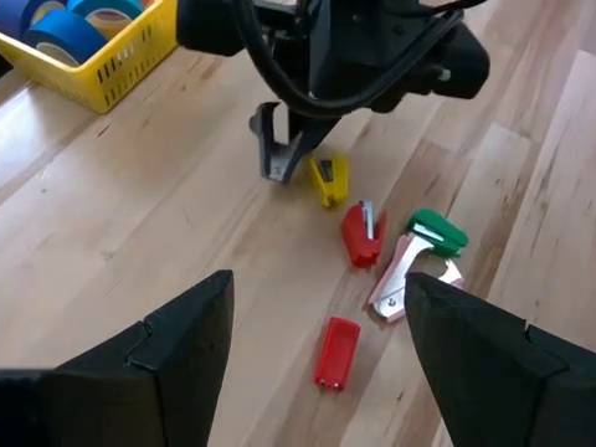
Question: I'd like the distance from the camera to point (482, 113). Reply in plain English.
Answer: It's about 34.6 centimetres away.

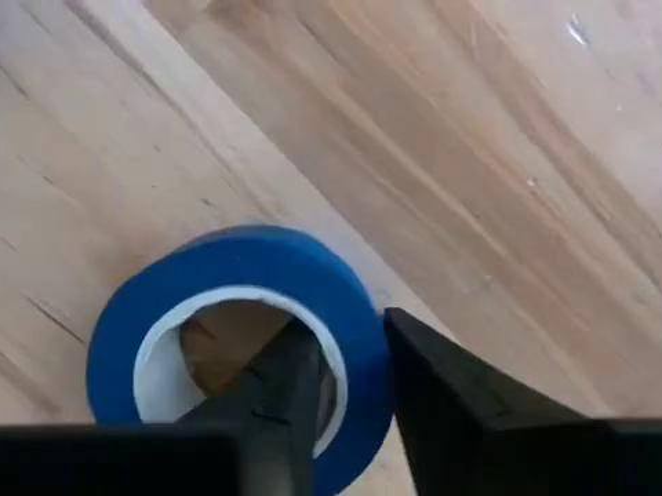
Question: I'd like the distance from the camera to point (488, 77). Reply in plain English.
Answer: It's about 10.4 centimetres away.

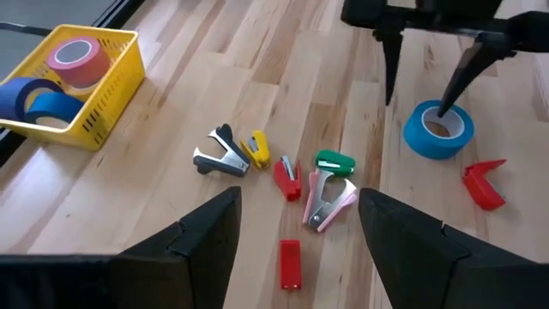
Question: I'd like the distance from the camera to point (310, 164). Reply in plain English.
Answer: It's about 29.5 centimetres away.

